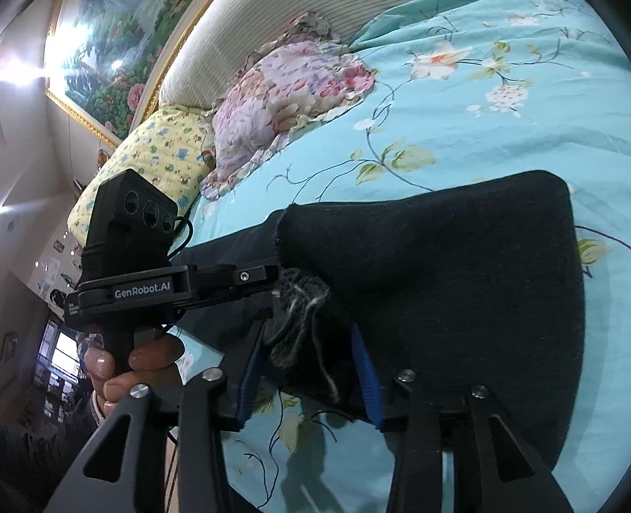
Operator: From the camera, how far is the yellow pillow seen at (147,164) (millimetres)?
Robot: 545 mm
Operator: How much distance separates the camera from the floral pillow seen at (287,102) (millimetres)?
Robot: 405 mm
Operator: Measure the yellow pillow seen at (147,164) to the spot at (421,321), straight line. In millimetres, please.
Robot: 725 mm
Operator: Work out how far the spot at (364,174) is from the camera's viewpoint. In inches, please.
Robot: 9.2 in
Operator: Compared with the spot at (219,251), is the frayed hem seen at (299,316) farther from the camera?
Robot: No
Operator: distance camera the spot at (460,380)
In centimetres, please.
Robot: 9.0 cm
